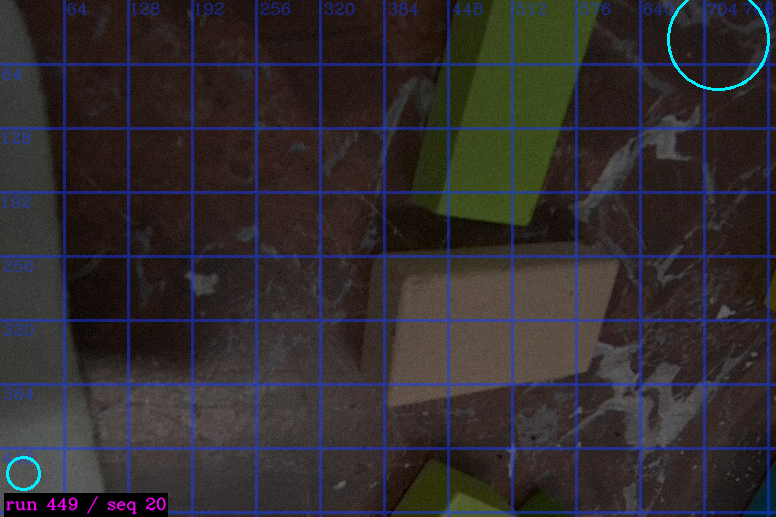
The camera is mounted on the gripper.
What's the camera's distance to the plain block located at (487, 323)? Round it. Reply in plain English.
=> Maybe 5 inches.
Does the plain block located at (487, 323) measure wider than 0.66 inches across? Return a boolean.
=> True
